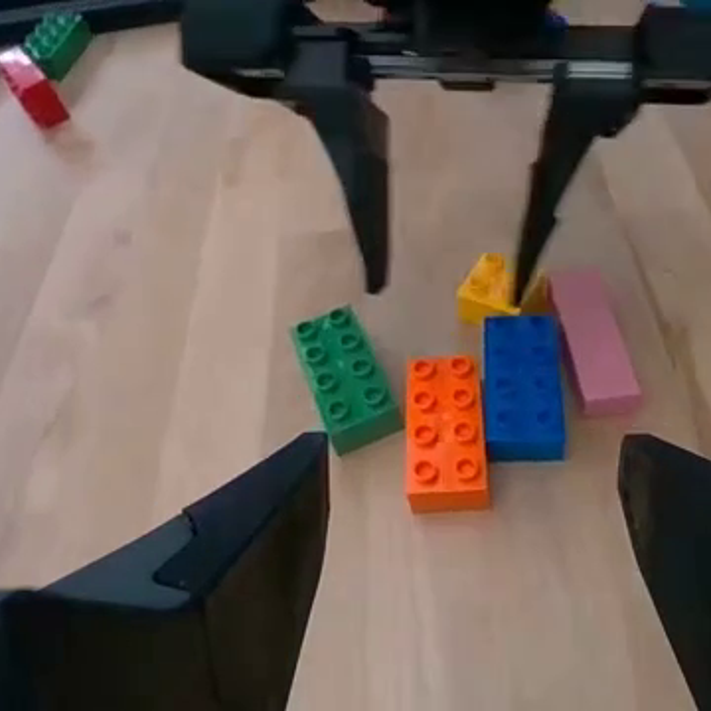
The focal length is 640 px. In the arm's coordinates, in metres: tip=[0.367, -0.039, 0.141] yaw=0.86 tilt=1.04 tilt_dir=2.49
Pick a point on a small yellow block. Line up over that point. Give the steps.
Small yellow block: at (484, 287)
Going straight down, the gripper lands at: (486, 681)
Error right in the image ≈ 0.010 m
Error up in the image ≈ 0.163 m
Image right, in the arm's axes = (cos(yaw), sin(yaw)) = (cos(0.86), sin(0.86)) = (0.652, 0.758)
Image up, in the arm's axes = (-sin(yaw), cos(yaw)) = (-0.758, 0.652)
Move = error right × image right + error up × image up = 0.010 × (0.652, 0.758) + 0.163 × (-0.758, 0.652) = (-0.117, 0.114) m
Goal = tip + move = (0.367, -0.039) + (-0.117, 0.114) = (0.250, 0.075) m
Length of the move = √((-0.117)² + 0.114²) = 0.163 m
Lined up to begin with (within 0.02 m)? 0.163 ≥ 0.02, so no
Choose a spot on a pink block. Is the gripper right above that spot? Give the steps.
Pink block: at (593, 340)
Going straight down, the gripper lands at: (486, 681)
Error right in the image ≈ 0.057 m
Error up in the image ≈ 0.133 m
Image right, in the arm's axes = (cos(yaw), sin(yaw)) = (cos(0.86), sin(0.86)) = (0.652, 0.758)
Image up, in the arm's axes = (-sin(yaw), cos(yaw)) = (-0.758, 0.652)
Move = error right × image right + error up × image up = 0.057 × (0.652, 0.758) + 0.133 × (-0.758, 0.652) = (-0.064, 0.130) m
Goal = tip + move = (0.367, -0.039) + (-0.064, 0.130) = (0.303, 0.091) m
Length of the move = √((-0.064)² + 0.130²) = 0.145 m
Lined up (within 0.02 m)? 0.145 ≥ 0.02, so no
